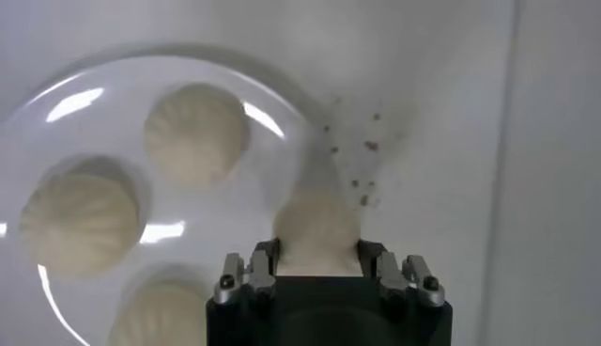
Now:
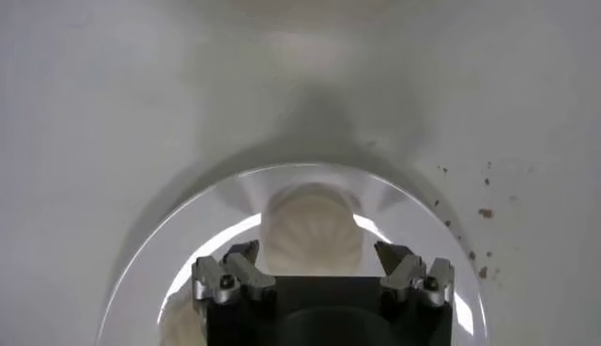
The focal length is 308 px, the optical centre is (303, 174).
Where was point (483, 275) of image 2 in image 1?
[363, 203]
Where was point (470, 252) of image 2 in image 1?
[354, 180]
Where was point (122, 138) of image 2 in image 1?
[19, 20]
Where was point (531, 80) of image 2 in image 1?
[424, 32]
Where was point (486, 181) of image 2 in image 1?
[375, 117]
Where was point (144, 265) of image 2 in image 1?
[22, 135]
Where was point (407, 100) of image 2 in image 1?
[307, 31]
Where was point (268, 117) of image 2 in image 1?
[172, 25]
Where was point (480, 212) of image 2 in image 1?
[366, 143]
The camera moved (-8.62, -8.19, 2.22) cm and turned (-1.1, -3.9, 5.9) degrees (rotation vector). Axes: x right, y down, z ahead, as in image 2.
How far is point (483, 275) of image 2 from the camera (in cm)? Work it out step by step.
Match in image 1: (363, 203)
Lens distortion: small
Corrected for the turn = (363, 203) rotated by (1.1, 3.9, -5.9) degrees = (387, 190)
Parallax in x = 387 - 483 = -96 px
Pixels from centre = 387 - 303 = 84 px
Depth = (focal length * move right - pixels from centre * move ahead) / parallax = (308 * (-8.62) - 84 * 2.22) / (-96) = (-2654.96 - 186.48) / (-96) = -2841.44 / (-96) = 29.6 cm
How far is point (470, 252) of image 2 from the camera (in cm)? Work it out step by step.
Match in image 1: (354, 180)
Lens distortion: small
Corrected for the turn = (354, 180) rotated by (1.1, 3.9, -5.9) degrees = (376, 168)
Parallax in x = 376 - 470 = -94 px
Pixels from centre = 376 - 303 = 73 px
Depth = (focal length * move right - pixels from centre * move ahead) / parallax = (308 * (-8.62) - 73 * 2.22) / (-94) = (-2654.96 - 162.06) / (-94) = -2817.02 / (-94) = 30.0 cm
